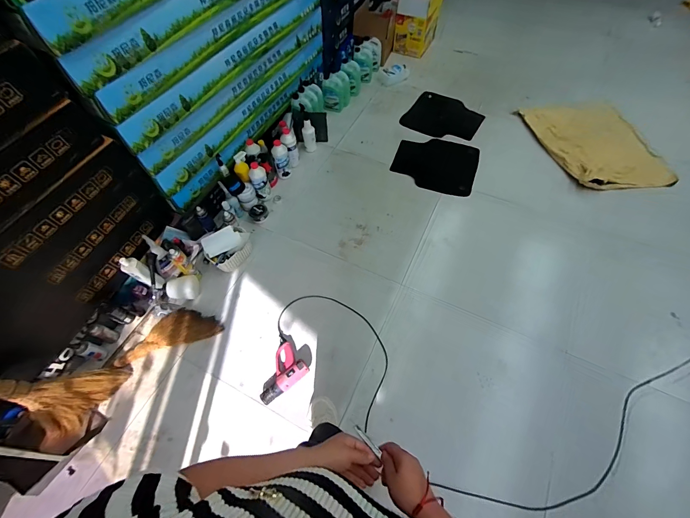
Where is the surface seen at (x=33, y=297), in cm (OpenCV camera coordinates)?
(-118.6, 14.7, 117.4)

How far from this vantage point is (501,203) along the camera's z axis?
186.9 cm

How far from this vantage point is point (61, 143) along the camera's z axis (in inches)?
41.91

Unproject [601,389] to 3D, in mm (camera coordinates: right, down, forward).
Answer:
(1037, 526, 1258)

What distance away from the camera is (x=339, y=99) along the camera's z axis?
219.2 centimetres

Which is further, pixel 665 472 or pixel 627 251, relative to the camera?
pixel 627 251

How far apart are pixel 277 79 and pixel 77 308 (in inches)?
62.67

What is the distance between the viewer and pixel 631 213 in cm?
175.8

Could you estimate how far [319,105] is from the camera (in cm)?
211.2

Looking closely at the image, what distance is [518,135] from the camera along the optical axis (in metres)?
2.037

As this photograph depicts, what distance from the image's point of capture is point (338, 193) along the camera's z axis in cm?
193.8

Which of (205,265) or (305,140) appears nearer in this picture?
(205,265)

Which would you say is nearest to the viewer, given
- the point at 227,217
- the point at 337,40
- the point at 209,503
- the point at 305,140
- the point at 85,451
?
the point at 209,503

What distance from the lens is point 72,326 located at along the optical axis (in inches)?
51.64

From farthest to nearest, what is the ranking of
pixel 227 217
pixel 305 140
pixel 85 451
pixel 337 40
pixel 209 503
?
pixel 337 40
pixel 305 140
pixel 227 217
pixel 85 451
pixel 209 503

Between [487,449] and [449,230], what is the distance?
105.2 cm

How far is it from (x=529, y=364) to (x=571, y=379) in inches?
5.93

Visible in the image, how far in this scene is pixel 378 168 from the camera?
201.1 cm

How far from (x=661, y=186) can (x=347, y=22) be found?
2.326 m

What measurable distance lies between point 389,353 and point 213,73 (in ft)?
5.079

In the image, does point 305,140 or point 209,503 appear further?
point 305,140

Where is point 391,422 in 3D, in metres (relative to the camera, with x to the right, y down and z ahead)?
(0.189, 0.663, 1.261)

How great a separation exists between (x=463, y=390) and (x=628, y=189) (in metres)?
1.585
